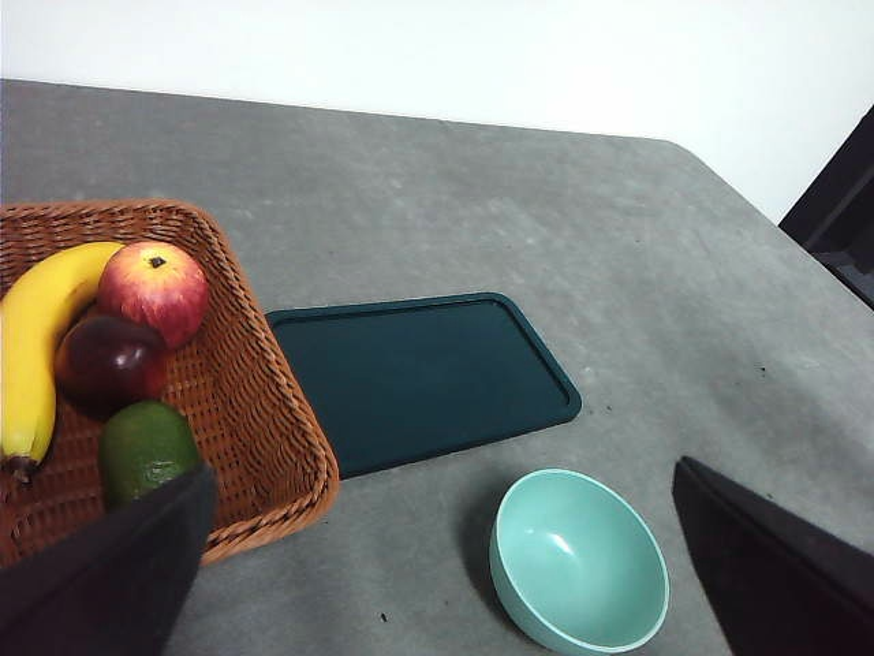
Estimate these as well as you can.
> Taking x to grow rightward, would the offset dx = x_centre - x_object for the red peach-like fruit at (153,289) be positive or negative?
positive
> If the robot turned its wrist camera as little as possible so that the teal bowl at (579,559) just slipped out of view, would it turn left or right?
left
